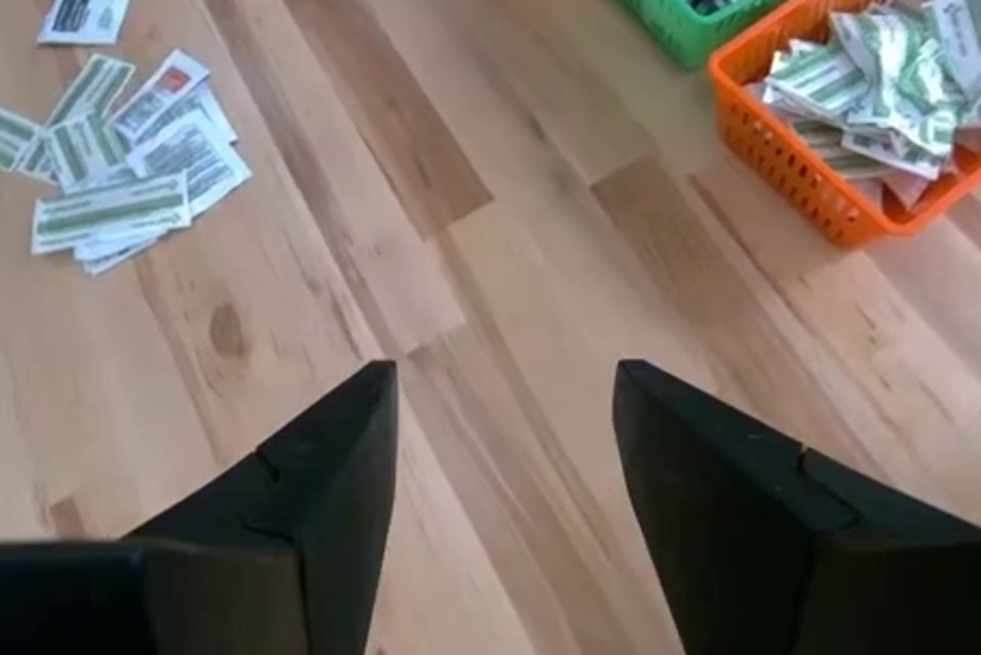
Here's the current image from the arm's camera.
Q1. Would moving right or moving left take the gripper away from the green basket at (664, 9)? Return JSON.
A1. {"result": "left"}

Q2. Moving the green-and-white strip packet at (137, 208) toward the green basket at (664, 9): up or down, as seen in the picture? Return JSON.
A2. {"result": "up"}

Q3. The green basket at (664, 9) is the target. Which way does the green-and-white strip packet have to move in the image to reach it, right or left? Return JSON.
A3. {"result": "right"}

